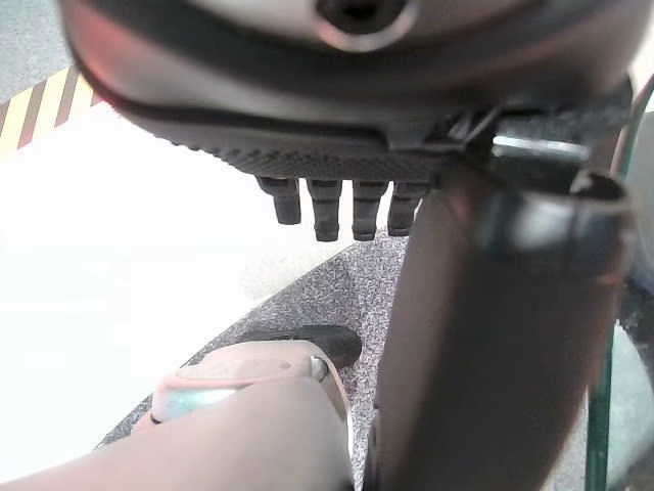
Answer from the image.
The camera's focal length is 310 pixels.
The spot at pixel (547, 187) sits 2 inches from the camera.
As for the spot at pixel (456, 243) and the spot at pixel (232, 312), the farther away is the spot at pixel (232, 312).
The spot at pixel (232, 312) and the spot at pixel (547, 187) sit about 20 inches from each other.
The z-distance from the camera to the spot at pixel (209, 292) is 20 inches.
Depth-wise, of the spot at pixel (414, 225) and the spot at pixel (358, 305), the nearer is the spot at pixel (414, 225).
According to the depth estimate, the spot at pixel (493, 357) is 3 inches from the camera.
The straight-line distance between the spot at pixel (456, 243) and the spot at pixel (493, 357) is 1 inch.
